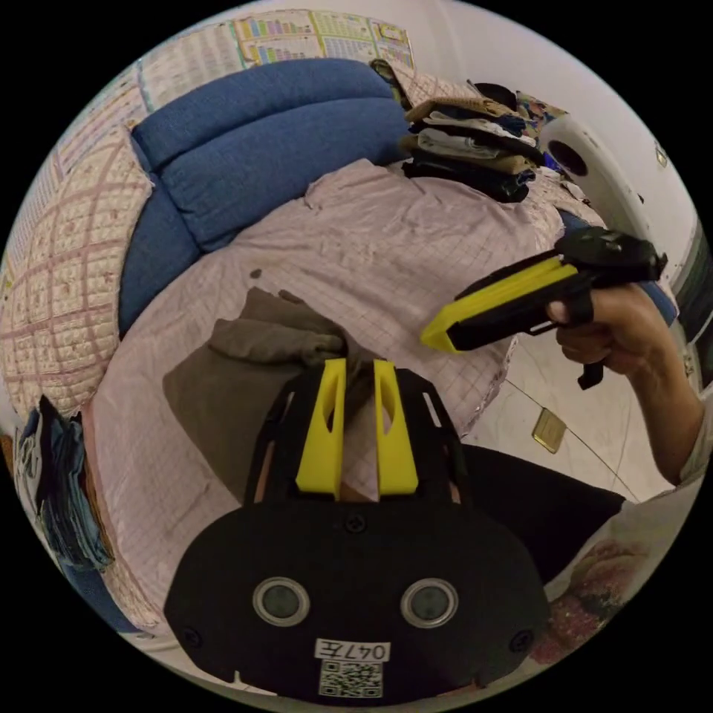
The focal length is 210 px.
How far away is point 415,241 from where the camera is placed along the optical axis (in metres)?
0.581

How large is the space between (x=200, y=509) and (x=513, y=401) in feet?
5.571

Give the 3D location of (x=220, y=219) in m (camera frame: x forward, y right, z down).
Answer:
(0.709, -0.658, -0.671)

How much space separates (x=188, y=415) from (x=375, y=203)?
3.355 feet

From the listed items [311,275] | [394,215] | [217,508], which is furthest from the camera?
[394,215]

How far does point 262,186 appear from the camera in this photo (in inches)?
28.35

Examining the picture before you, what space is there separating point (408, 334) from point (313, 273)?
337 millimetres

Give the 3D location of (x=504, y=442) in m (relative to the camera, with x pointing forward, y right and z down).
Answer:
(1.065, 0.896, 0.496)

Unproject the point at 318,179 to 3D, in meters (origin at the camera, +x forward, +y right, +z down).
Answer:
(0.863, -0.233, -0.996)

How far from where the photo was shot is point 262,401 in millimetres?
383

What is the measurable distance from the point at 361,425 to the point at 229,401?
29.0cm

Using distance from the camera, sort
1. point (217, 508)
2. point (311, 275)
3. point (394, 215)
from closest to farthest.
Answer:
1. point (217, 508)
2. point (311, 275)
3. point (394, 215)

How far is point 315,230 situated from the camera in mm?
693

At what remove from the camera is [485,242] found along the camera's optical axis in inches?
21.63

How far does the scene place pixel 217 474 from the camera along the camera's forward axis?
0.322 metres

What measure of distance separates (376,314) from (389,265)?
0.600ft

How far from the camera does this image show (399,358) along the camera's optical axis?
397mm

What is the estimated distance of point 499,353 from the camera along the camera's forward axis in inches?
15.64

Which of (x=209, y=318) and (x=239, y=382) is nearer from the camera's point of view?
(x=239, y=382)

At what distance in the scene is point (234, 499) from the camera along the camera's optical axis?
303mm

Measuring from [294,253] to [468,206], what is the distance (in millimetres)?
741

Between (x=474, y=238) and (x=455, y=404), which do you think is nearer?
(x=455, y=404)

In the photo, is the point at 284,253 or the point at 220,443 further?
the point at 284,253
